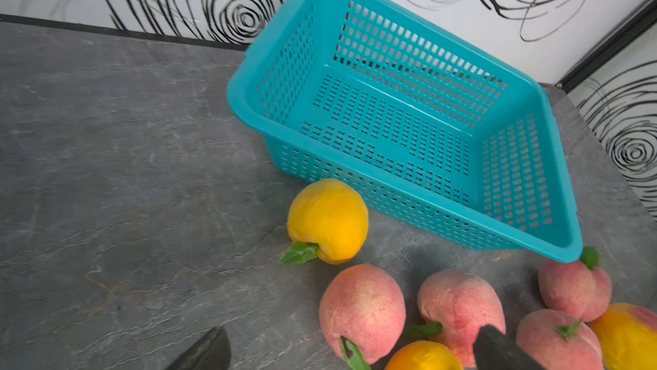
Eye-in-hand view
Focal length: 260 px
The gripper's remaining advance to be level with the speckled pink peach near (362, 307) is 76 mm.
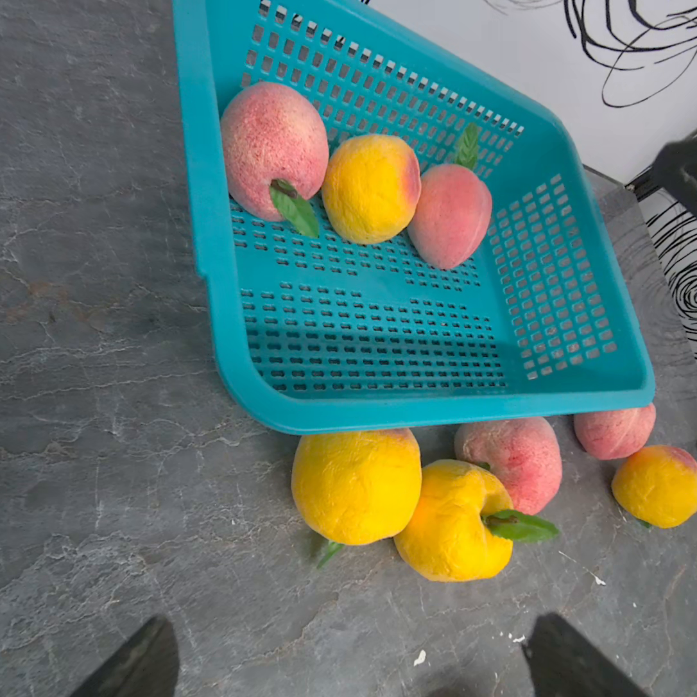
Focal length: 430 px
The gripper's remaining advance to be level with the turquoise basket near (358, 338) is 252 mm.
